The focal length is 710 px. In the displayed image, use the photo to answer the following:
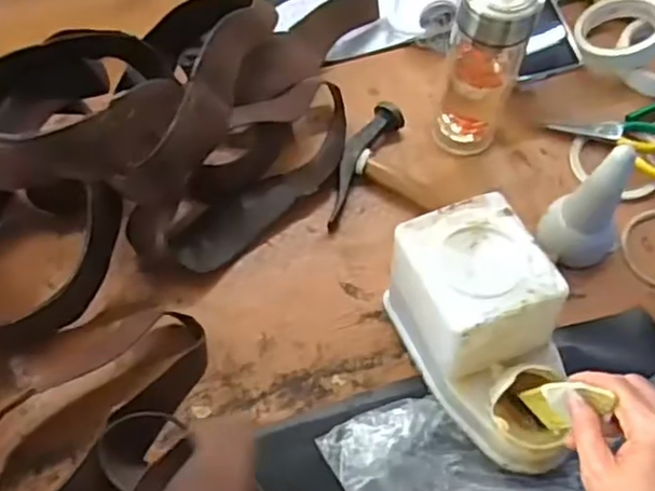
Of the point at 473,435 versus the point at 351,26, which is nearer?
the point at 473,435

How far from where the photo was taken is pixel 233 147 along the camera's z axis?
2.480 ft

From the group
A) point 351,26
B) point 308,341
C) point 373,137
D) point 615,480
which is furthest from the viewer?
point 351,26

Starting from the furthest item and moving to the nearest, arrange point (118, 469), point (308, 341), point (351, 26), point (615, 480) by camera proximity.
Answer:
point (351, 26)
point (308, 341)
point (118, 469)
point (615, 480)

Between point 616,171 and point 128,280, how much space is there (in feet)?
1.487

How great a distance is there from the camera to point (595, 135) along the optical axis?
0.761 metres

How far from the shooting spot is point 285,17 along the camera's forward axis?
875mm

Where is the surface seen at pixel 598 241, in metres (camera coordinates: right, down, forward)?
(0.251, -0.004, 0.668)

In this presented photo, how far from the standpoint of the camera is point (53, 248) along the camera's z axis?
69.2cm

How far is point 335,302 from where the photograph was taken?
2.229ft

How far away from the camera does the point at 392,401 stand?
1.965 feet

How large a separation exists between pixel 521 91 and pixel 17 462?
0.628 m

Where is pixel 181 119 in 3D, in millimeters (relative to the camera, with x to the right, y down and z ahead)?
(-125, -108, 601)

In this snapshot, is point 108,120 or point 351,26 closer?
point 108,120

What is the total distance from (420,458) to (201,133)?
0.334 meters

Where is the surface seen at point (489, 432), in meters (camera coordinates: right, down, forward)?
(0.129, 0.150, 0.570)

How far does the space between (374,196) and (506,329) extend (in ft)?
0.763

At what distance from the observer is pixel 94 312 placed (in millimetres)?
663

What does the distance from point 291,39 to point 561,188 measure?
1.059 feet

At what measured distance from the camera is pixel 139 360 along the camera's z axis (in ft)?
2.123

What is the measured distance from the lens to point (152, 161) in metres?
0.601

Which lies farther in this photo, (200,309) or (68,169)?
(200,309)

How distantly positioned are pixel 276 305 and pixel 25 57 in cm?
33.1
